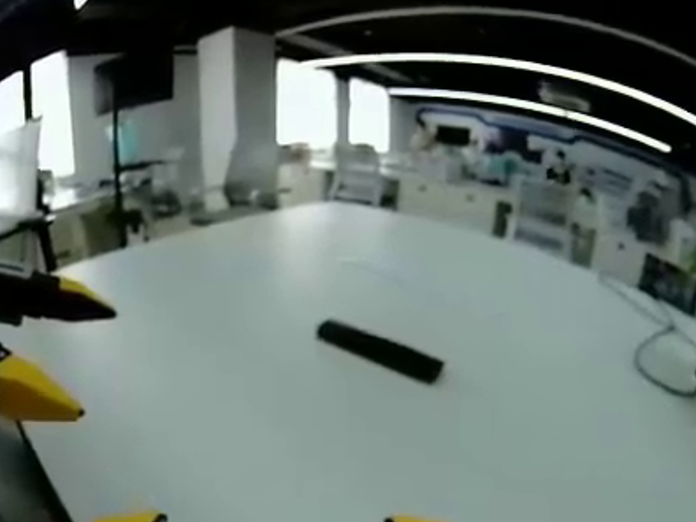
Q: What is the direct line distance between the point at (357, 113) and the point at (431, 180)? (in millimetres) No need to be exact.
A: Around 2706 mm
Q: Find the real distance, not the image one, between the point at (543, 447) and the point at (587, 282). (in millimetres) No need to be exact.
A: Around 686 mm
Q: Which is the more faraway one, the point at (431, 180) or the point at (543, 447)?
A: The point at (431, 180)
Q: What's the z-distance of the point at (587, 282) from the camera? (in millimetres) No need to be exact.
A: Around 801 mm
